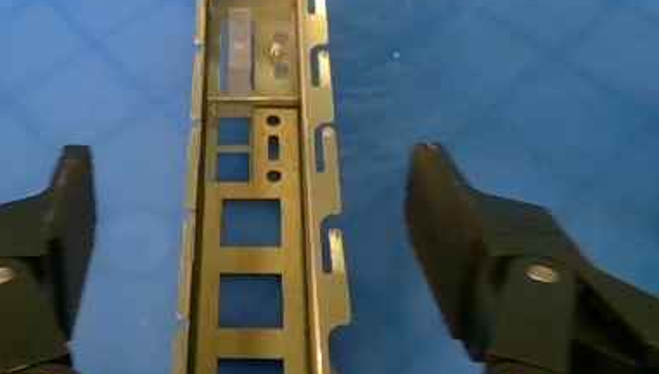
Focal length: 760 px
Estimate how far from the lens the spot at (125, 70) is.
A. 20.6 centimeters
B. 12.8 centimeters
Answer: A
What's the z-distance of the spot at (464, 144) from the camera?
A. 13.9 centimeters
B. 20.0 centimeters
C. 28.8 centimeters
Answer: B
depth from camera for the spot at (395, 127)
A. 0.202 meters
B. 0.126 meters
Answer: A
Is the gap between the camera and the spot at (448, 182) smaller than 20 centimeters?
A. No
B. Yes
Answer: B
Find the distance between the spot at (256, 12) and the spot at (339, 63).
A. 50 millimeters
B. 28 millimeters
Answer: B
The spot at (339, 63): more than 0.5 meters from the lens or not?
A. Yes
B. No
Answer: B
